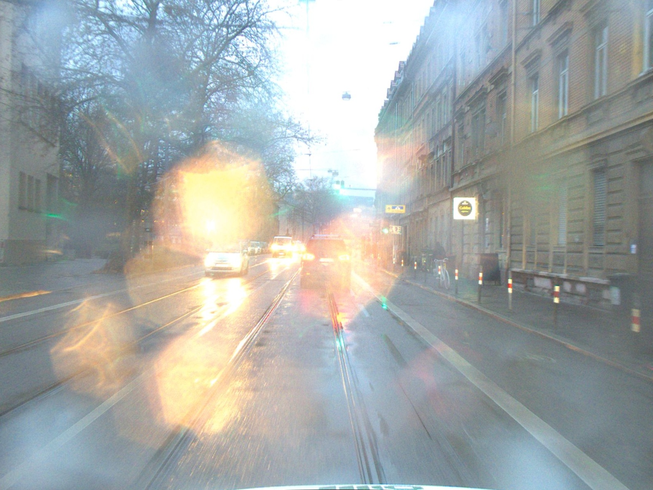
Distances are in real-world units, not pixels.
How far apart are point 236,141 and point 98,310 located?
1016 inches

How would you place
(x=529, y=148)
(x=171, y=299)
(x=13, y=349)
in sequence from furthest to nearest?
(x=529, y=148) → (x=171, y=299) → (x=13, y=349)

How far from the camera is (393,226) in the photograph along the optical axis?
50.8 metres

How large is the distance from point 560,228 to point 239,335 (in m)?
12.5

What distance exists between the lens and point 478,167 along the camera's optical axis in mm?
29501

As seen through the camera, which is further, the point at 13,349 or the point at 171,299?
the point at 171,299

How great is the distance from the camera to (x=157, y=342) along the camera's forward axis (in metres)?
9.95

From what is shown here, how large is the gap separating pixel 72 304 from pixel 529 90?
52.8ft

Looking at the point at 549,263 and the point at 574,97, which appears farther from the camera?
the point at 549,263

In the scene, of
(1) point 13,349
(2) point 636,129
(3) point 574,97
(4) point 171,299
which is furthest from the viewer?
(3) point 574,97

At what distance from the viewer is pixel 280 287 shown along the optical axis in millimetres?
22710

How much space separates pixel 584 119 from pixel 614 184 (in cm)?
275

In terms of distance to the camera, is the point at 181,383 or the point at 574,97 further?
the point at 574,97

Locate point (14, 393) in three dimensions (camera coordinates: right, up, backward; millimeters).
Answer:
(-3036, -1378, -6467)

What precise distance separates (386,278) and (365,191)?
5893 mm

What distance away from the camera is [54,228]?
129 feet

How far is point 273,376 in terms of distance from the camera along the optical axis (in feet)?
24.9

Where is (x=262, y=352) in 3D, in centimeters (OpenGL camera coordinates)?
(-91, -145, -938)

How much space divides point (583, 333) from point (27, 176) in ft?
90.4

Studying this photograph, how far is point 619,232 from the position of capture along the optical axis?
1540 centimetres

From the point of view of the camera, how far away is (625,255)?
15176mm

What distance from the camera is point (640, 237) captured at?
1492 centimetres

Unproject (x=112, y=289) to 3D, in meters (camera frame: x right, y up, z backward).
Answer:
(-6.50, -1.30, -20.13)
